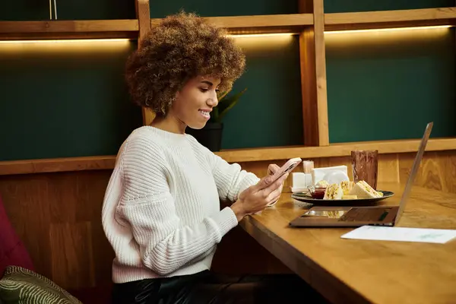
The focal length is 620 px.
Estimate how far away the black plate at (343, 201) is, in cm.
201.8
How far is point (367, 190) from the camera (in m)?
2.023
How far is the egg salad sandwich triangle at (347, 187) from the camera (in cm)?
211.7
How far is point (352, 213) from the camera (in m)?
1.643
